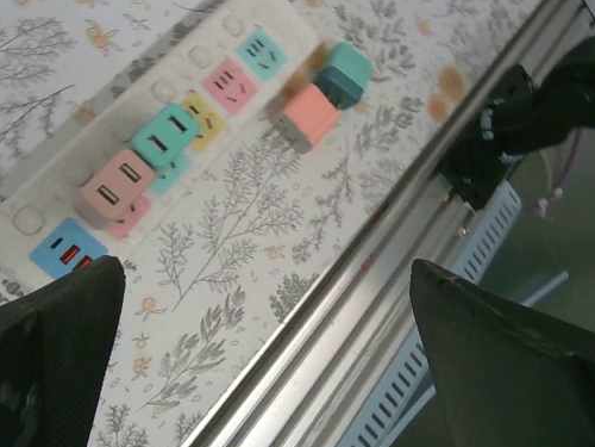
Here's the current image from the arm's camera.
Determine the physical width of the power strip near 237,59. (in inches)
3.0
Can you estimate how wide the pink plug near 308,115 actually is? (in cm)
4.8
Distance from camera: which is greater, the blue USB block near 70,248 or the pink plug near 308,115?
pink plug
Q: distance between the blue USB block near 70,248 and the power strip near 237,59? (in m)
0.187
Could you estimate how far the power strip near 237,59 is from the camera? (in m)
0.361
